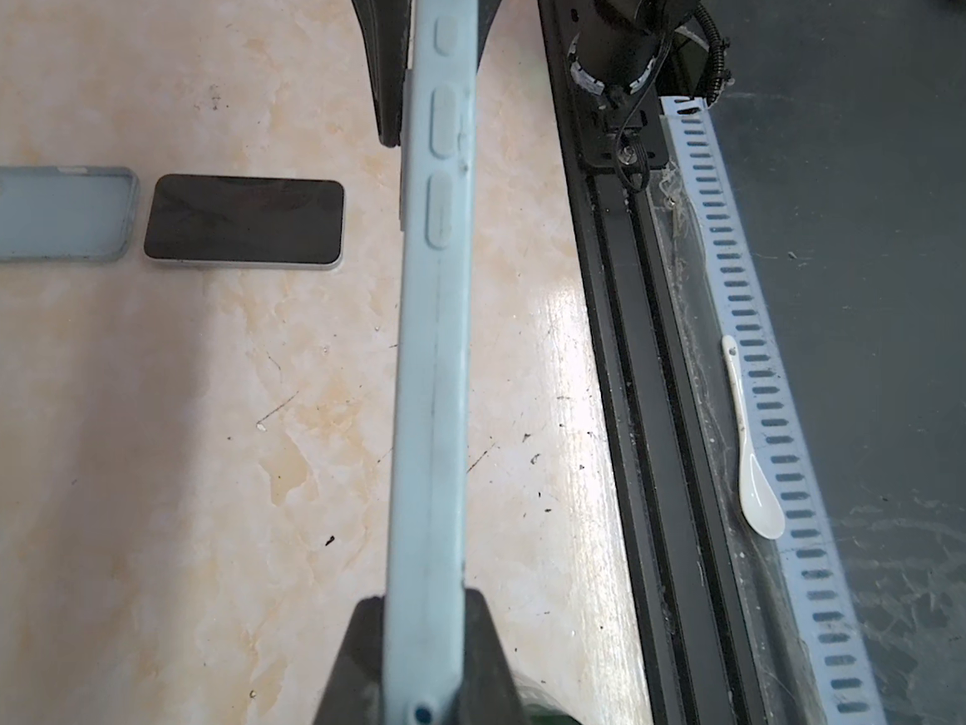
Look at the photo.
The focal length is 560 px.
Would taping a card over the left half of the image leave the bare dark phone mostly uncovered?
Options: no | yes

no

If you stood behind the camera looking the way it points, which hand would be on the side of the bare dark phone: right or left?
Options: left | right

left

